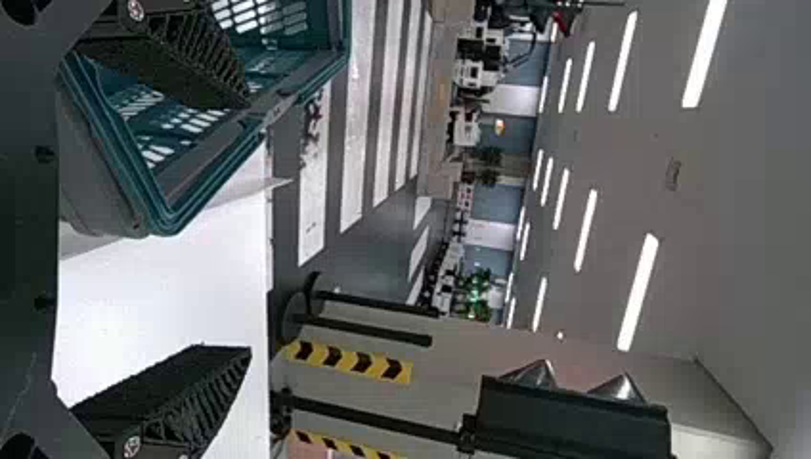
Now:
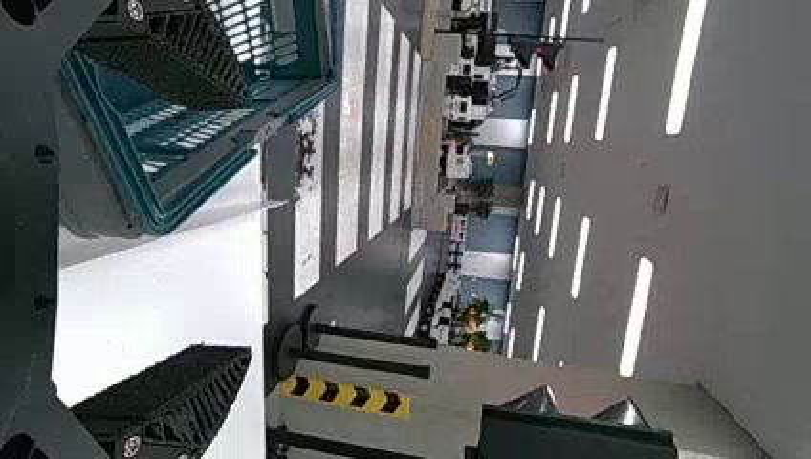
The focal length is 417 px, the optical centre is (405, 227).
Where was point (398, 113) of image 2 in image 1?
[407, 75]
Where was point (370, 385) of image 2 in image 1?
[372, 351]
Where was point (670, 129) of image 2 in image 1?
[687, 102]
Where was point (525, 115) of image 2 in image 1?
[537, 82]
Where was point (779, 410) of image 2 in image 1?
[773, 388]
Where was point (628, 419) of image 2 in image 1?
[623, 394]
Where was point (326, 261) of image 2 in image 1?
[330, 228]
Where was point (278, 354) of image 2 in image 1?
[282, 318]
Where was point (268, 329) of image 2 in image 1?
[272, 297]
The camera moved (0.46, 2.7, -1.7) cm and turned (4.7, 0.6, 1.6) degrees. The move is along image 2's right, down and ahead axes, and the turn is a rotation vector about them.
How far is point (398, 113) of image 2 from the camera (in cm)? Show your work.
Same point in image 1: (407, 75)
Lens distortion: small
With the camera's turn undone = (407, 75) rotated by (-4.7, -0.6, -1.6) degrees = (399, 113)
Parallax in x = 399 - 398 = 1 px, too small to triangulate
Depth by eye ≈ 497.4 cm
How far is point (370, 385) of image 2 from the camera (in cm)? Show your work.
Same point in image 1: (372, 351)
Lens distortion: small
With the camera's turn undone = (372, 351) rotated by (-4.7, -0.6, -1.6) degrees = (371, 390)
Parallax in y = 390 - 385 = 5 px, too small to triangulate
Depth by eye ≈ 256.4 cm
